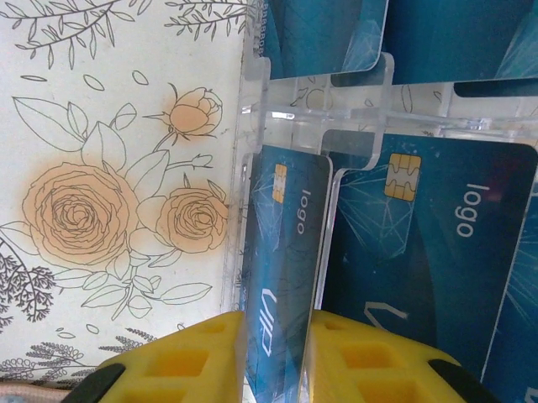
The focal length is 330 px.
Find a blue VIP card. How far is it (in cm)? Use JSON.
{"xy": [429, 222], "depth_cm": 7.6}
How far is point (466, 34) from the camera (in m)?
0.069
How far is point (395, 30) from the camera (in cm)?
8.0
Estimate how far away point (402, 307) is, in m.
0.082
